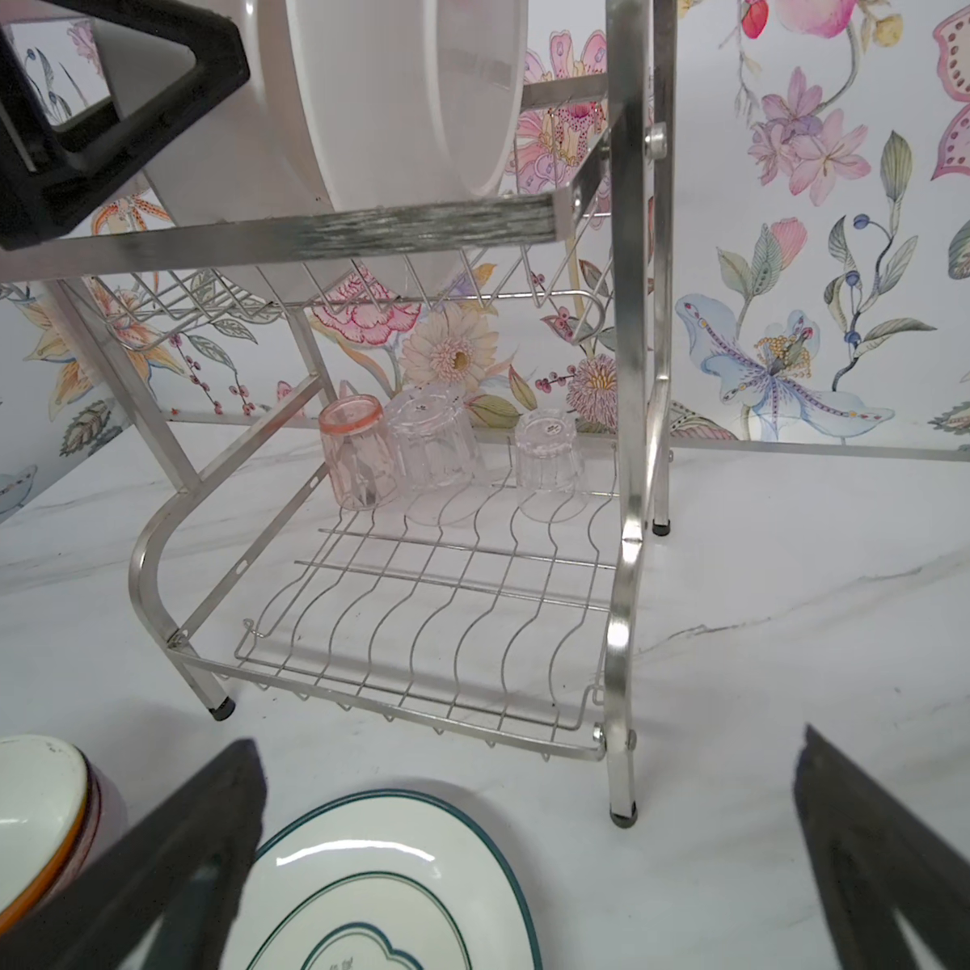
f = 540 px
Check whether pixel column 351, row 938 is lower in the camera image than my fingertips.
yes
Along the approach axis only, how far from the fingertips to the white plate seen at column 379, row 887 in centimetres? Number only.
11.5
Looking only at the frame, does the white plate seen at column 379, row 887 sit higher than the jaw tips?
no
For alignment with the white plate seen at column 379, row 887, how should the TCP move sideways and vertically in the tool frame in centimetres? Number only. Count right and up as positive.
(-8.0, -26.0)
